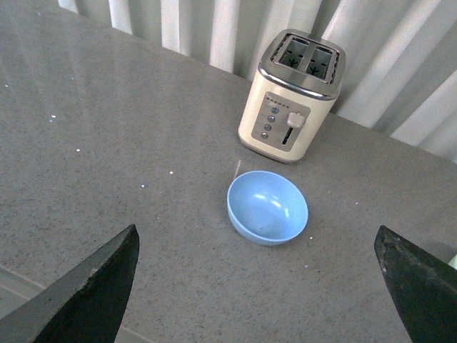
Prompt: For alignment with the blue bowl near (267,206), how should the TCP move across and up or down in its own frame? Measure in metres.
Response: Right: 0.062 metres, then down: 0.234 metres

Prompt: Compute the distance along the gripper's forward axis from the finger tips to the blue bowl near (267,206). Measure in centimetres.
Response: Approximately 33.6 centimetres

